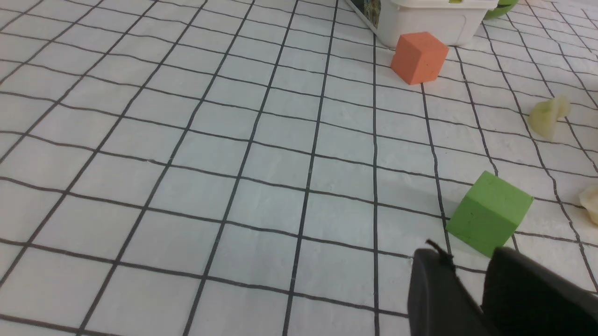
- The spot at <308, 94> — depth? Tell me briefly.
- In camera coordinates, the spot at <308, 94> has a depth of 14.9 in.
- From the camera, how far is the spot at <168, 194>? Tell me briefly.
- In this image, the depth of the spot at <168, 194> is roughly 10.6 in.
- What distance separates the spot at <306, 257> from the camera? Tell me briefly.
- The depth of the spot at <306, 257> is 9.8 in.
